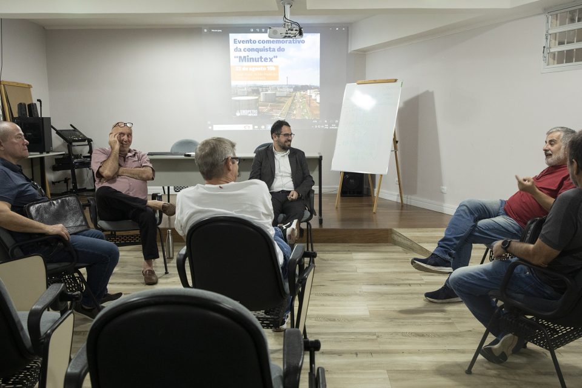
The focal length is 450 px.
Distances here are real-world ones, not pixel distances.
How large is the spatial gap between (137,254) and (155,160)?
4.16 feet

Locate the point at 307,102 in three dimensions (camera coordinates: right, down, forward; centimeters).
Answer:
(27, -148, 720)

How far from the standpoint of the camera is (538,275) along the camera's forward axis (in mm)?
1943

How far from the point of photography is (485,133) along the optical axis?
510cm

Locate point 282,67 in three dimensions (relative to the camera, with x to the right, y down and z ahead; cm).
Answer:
(-14, -199, 704)

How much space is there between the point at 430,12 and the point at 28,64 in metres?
5.73

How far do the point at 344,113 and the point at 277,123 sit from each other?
2.16 m

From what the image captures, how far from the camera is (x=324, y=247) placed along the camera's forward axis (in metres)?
4.66

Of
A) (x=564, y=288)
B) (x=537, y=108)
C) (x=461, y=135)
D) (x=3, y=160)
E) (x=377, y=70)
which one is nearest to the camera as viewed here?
(x=564, y=288)

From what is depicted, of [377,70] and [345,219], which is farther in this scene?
[377,70]

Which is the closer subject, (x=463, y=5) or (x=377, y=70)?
(x=463, y=5)

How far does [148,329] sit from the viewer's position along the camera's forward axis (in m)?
0.86

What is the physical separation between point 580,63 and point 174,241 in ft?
14.4

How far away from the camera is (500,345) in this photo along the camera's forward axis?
2234 mm

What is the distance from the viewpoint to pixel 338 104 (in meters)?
7.22

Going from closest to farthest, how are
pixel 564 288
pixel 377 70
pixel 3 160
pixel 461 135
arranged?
pixel 564 288, pixel 3 160, pixel 461 135, pixel 377 70

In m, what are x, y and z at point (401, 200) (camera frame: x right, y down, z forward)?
(1.55, 0.10, 6.30)

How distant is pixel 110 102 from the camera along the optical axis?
23.7 feet

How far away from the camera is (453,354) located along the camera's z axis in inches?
94.5

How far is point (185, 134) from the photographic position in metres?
7.30

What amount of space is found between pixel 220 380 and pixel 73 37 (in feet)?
24.8

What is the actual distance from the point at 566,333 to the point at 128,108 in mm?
6851
